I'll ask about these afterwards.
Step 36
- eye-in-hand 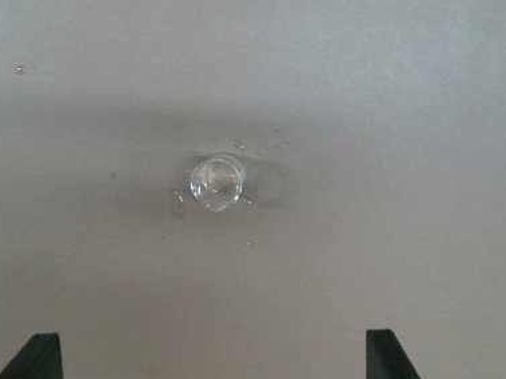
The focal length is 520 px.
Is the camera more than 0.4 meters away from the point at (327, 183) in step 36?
yep
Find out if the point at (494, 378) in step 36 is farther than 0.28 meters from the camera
yep
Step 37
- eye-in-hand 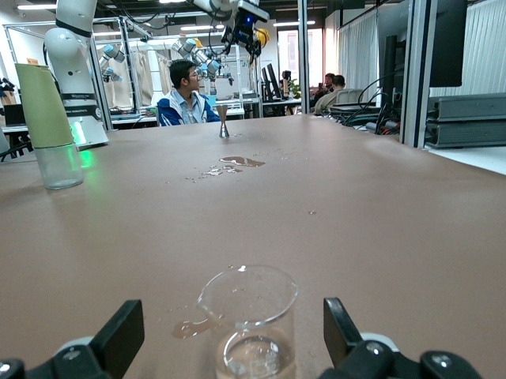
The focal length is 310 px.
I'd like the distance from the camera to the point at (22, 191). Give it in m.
approximately 0.611 meters
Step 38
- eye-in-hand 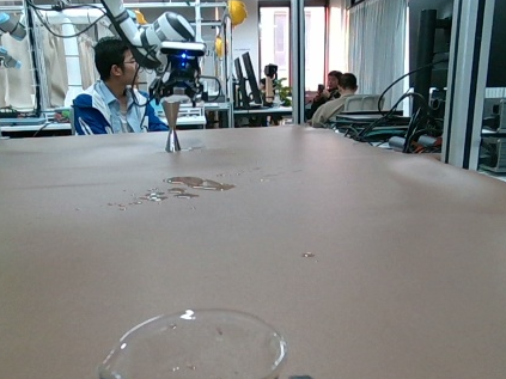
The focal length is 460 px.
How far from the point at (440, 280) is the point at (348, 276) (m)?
approximately 0.062 meters
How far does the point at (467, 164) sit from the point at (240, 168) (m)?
approximately 0.363 meters
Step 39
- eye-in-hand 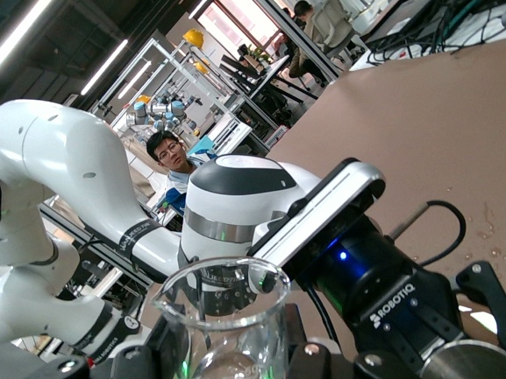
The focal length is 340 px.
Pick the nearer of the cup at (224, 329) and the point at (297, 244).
the cup at (224, 329)
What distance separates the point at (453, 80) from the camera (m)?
approximately 0.656 meters
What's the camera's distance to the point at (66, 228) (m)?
approximately 1.341 meters
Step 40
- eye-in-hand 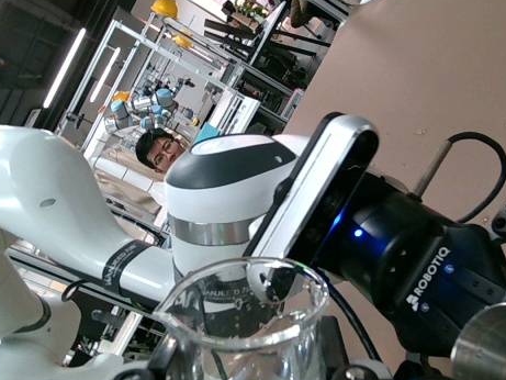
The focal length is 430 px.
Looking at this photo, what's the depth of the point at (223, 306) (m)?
approximately 0.157 meters
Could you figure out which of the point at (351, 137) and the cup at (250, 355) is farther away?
the point at (351, 137)
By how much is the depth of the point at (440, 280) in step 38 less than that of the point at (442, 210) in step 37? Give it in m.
0.057 meters
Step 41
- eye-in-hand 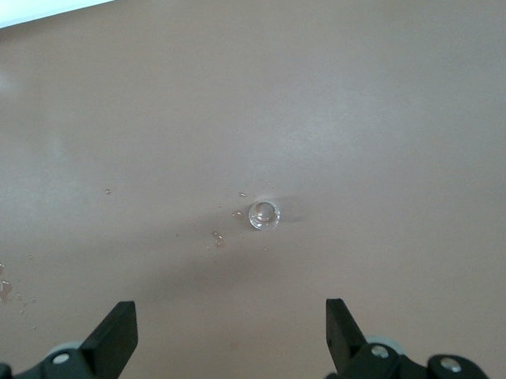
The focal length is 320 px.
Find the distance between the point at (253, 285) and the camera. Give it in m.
approximately 0.607 meters
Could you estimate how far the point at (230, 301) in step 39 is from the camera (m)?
approximately 0.152 meters
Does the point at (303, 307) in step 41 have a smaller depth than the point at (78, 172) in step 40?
nope
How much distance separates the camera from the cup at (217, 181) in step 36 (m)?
approximately 0.566 meters
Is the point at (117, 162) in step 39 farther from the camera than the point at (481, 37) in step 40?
nope
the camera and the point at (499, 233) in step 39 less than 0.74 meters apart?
yep
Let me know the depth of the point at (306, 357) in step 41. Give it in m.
approximately 0.611 meters
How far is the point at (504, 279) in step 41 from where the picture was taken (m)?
approximately 0.585 meters
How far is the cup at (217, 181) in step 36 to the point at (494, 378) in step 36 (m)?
approximately 0.378 meters
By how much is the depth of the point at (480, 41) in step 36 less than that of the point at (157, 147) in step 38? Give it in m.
0.695 meters
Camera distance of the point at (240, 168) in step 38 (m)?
approximately 0.829 meters
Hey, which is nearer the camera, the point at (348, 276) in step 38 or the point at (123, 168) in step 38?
the point at (348, 276) in step 38
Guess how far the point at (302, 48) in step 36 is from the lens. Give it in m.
approximately 0.528 meters
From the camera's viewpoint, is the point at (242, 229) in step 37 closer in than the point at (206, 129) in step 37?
yep
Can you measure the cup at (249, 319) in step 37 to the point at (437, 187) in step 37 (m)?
approximately 0.378 meters
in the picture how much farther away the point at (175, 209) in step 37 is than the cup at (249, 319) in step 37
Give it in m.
approximately 0.230 meters
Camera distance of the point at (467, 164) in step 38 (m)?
approximately 0.701 meters
